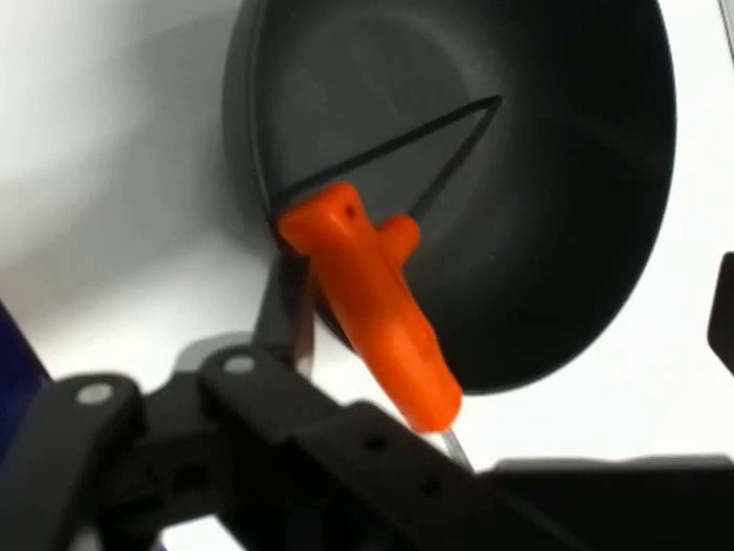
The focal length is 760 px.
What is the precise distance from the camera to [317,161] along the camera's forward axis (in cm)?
27.2

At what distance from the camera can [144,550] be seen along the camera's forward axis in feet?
0.354

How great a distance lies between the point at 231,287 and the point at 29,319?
0.212ft

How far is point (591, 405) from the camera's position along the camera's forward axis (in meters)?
0.362

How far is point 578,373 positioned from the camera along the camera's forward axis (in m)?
0.358

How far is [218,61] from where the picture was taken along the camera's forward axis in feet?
0.881

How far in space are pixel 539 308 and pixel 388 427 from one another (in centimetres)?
18.7

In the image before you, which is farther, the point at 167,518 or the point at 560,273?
the point at 560,273

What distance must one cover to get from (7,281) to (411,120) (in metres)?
0.150

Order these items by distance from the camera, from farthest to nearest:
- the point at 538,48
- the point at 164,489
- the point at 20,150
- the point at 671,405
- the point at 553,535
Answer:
1. the point at 671,405
2. the point at 538,48
3. the point at 20,150
4. the point at 164,489
5. the point at 553,535

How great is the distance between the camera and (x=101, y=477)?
0.098 metres

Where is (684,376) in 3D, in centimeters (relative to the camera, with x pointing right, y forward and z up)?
(16.8, 39.9, -5.3)

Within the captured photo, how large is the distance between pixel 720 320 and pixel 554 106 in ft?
0.509

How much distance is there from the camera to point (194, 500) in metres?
0.109

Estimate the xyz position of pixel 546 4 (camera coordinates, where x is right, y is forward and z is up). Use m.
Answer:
(0.067, 0.280, 0.100)

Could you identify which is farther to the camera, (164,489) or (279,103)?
(279,103)

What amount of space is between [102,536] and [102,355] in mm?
158

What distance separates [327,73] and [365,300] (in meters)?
0.108

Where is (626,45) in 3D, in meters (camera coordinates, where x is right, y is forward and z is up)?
(0.094, 0.272, 0.083)

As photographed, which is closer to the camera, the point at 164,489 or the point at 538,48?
the point at 164,489

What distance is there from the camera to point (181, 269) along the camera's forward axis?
10.23 inches

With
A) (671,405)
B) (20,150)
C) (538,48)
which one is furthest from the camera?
(671,405)

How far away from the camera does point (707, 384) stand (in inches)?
16.09
